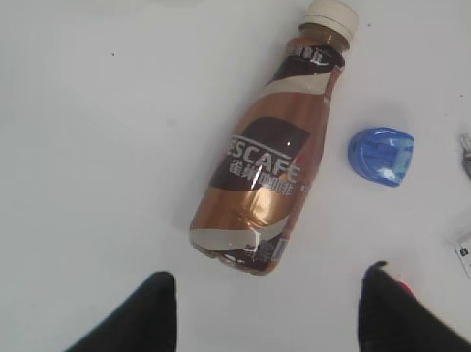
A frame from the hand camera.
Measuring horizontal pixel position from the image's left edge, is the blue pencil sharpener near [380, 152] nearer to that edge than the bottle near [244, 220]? No
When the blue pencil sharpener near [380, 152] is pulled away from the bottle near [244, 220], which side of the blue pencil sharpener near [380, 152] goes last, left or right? Left
